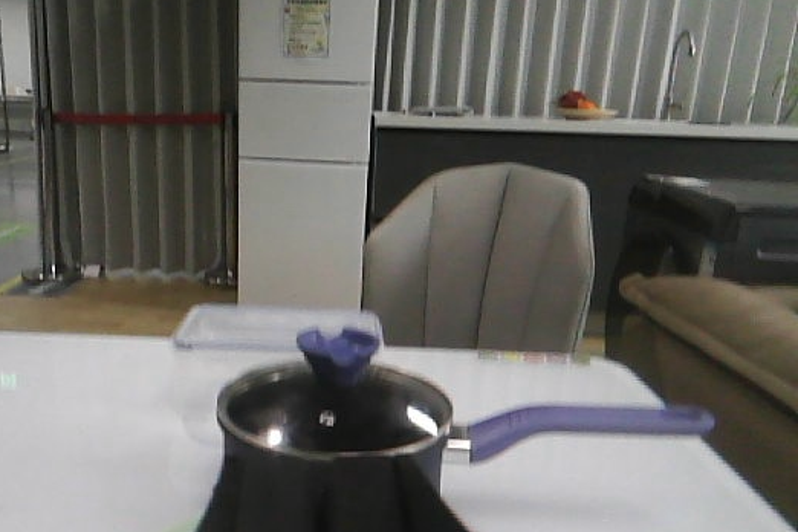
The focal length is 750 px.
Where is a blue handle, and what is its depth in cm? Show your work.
Position in the image: (489, 436)
Endpoints: (470, 437), (705, 409)
Size in the image = √((705 − 470)² + (437 − 409)²) = 237 px
Physical size ≈ 16.6 cm
Depth = focal length × physical size / size in the image = 750 × 16.6 / 237 = 52.5 cm
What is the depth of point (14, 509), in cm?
57.7
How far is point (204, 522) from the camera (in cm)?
9.8
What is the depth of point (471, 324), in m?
1.680
